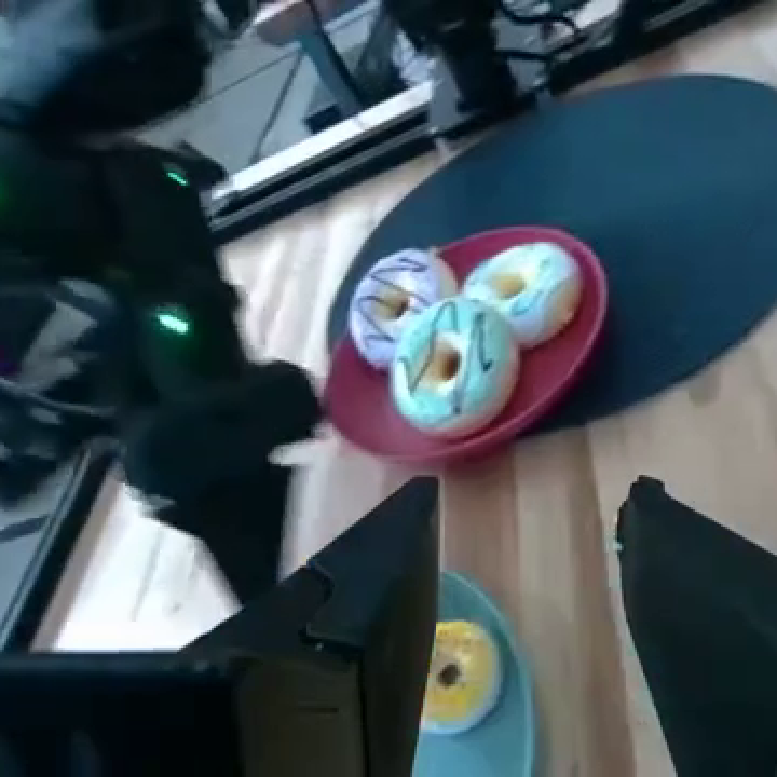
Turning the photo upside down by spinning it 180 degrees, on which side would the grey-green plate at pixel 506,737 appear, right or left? left
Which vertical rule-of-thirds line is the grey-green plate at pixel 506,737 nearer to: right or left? right
